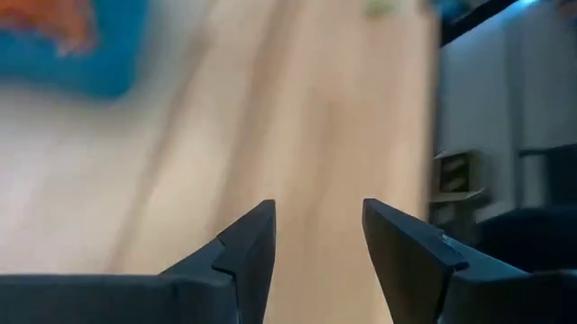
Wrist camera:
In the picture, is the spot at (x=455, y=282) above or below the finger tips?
below
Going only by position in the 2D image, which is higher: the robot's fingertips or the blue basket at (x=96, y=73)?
the blue basket at (x=96, y=73)
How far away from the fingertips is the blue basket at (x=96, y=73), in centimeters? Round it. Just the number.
13
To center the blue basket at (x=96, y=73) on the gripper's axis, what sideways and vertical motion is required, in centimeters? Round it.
left by 11, up by 5
